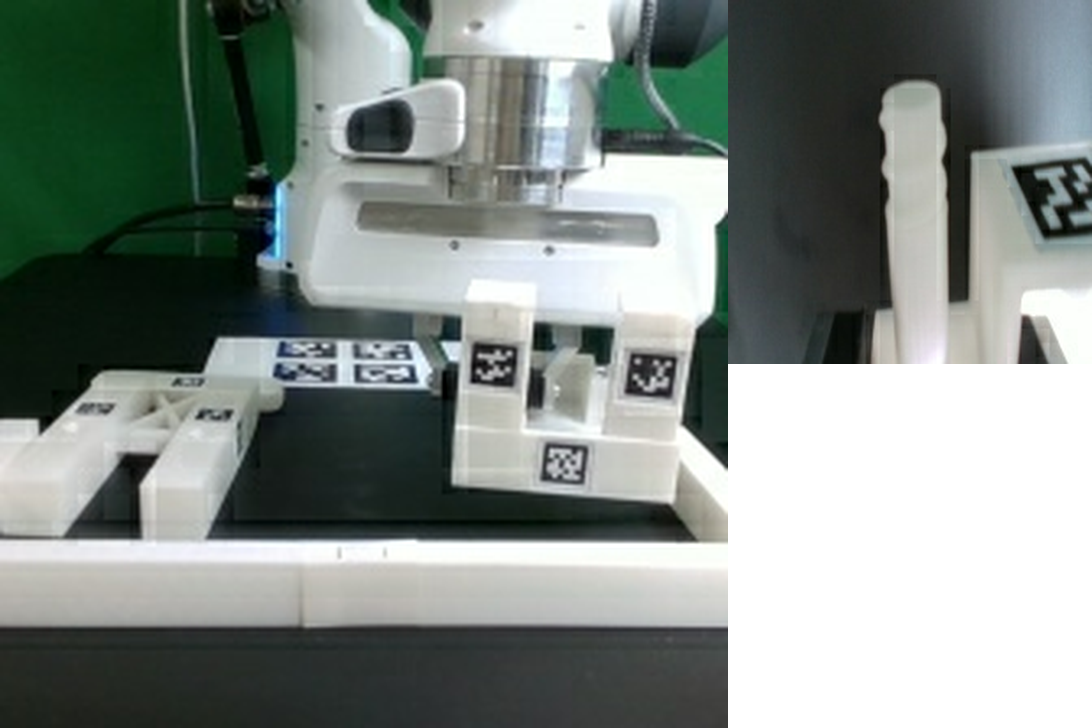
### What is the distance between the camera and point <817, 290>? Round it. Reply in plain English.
6 inches or so.

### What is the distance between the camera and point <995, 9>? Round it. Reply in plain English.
5 inches or so.

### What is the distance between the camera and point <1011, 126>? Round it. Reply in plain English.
5 inches or so.

